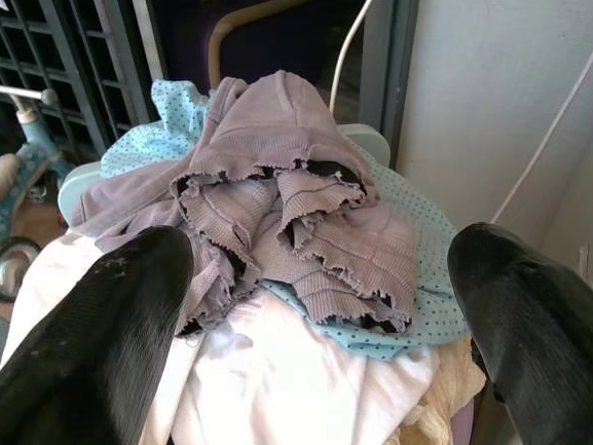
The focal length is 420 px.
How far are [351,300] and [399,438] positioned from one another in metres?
0.079

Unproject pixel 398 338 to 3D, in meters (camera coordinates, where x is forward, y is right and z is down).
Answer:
(0.240, 0.058, 0.066)

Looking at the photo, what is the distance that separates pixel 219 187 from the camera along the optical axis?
0.906ft

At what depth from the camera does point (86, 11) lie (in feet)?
3.666

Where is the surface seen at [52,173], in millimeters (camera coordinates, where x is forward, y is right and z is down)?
(1300, -751, -152)

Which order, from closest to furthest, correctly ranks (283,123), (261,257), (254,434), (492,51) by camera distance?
(254,434), (261,257), (283,123), (492,51)

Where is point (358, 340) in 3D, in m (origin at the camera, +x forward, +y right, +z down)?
(0.235, 0.035, 0.066)

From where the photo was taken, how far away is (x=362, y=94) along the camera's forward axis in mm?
842

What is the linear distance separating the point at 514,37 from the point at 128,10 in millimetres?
932

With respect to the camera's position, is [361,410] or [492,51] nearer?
[361,410]

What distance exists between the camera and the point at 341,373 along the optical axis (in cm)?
23.4

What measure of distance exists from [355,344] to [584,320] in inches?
7.28

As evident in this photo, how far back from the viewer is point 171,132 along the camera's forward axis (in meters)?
0.355

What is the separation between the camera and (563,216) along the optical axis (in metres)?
0.856

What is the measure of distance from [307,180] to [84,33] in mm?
1132

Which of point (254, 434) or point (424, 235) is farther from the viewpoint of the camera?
point (424, 235)

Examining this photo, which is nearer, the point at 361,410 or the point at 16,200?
the point at 361,410

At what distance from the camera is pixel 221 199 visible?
0.270 meters

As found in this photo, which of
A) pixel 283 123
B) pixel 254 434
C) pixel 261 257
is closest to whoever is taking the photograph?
pixel 254 434

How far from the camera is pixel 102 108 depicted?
126.5cm

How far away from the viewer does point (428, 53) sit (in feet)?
2.592

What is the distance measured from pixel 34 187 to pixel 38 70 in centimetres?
36.7

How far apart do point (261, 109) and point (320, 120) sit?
48 millimetres
